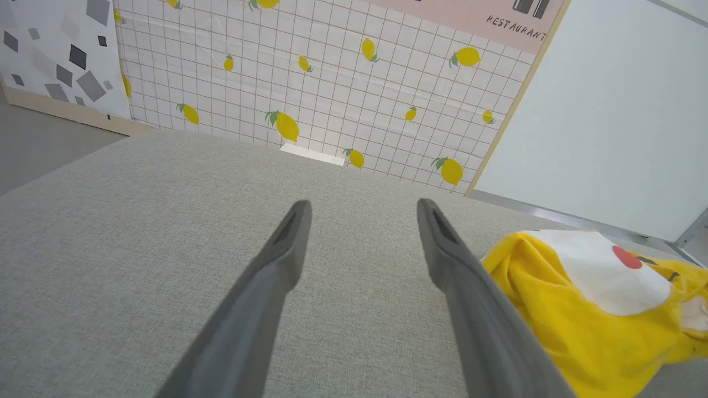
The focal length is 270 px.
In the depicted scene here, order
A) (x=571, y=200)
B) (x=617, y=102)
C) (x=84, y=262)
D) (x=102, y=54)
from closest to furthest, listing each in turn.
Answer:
(x=84, y=262), (x=102, y=54), (x=617, y=102), (x=571, y=200)

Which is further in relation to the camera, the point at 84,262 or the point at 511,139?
the point at 511,139

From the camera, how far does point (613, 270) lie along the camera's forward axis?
183 millimetres

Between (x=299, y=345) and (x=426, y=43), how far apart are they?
2.651ft

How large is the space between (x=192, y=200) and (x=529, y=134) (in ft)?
3.812

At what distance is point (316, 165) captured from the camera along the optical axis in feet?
1.370

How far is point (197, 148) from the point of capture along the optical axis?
1.235 feet

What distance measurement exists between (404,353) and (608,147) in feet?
4.332

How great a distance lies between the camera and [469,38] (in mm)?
737

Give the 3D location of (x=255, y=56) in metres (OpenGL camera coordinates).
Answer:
(-0.297, 0.398, -0.805)

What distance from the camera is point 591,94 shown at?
0.942 metres

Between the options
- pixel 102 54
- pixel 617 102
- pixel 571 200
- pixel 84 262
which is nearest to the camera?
pixel 84 262

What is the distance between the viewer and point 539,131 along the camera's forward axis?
1.024 meters

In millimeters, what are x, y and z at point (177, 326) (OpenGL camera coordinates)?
(-115, -91, -171)

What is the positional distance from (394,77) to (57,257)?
2.628 feet

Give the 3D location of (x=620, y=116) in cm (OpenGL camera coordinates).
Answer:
(100.6, 27.0, -96.8)

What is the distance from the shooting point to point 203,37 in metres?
0.789

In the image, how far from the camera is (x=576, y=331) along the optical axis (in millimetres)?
165

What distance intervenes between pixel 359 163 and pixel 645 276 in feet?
2.670

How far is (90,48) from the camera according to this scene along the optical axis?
32.53 inches

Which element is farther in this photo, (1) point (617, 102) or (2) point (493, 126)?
(1) point (617, 102)

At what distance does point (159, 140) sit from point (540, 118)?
118.3cm

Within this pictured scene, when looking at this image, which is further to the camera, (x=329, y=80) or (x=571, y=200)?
(x=571, y=200)
